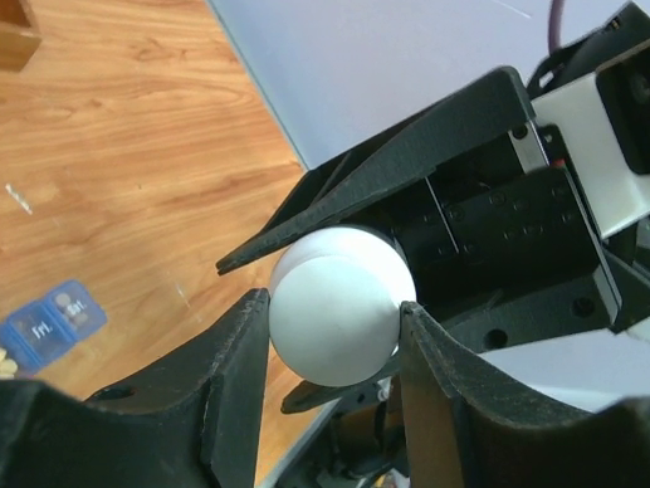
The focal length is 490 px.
### How much is the distance from the point at (610, 371) to the point at (146, 98)? I need it in centimeters. Answer in a sentence.
The direct distance between the point at (610, 371) and the point at (146, 98) works out to 67.5 centimeters.

### please estimate depth for the point at (372, 240)
I need it in centimeters. Answer in a sentence.
The estimated depth of the point at (372, 240) from the camera is 15.6 centimeters.

### How far is the point at (372, 240) to the point at (254, 416)? I need it in centimeters. Answer in a sentence.
The point at (372, 240) and the point at (254, 416) are 6.5 centimeters apart.

### Which is closer to where the photo was taken from, the point at (254, 416) or the point at (146, 98)? Answer in a sentence.
Of the point at (254, 416) and the point at (146, 98), the lower depth value goes to the point at (254, 416).

### Of the point at (73, 244) and the point at (375, 198), is the latter farther from the camera?
nope

### What's the z-distance of the point at (523, 273) from the camera? I need it in centimeters. Answer in a sentence.
From where the picture was taken, the point at (523, 273) is about 19.1 centimeters away.

